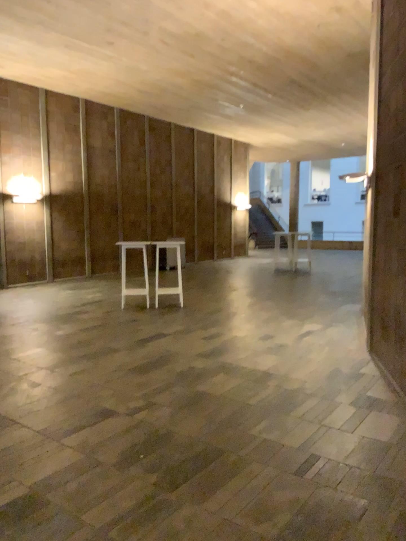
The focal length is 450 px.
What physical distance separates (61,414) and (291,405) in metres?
1.88

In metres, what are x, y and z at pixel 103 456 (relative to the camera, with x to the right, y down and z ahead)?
(-0.66, 1.24, 2.99)

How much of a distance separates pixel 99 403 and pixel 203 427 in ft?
3.19

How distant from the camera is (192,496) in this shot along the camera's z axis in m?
2.57

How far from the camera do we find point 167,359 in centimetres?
498

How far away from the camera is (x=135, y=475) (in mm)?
2777

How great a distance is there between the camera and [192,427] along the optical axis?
3414mm

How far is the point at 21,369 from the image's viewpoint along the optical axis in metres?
4.70

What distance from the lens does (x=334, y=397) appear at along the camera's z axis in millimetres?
3934

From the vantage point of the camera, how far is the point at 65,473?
9.20ft

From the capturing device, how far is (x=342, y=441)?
3184mm

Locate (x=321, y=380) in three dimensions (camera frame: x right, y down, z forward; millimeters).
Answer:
(1120, 1063, 4320)

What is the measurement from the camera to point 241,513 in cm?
242

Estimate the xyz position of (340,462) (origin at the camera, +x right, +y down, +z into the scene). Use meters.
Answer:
(0.88, 1.25, 2.91)
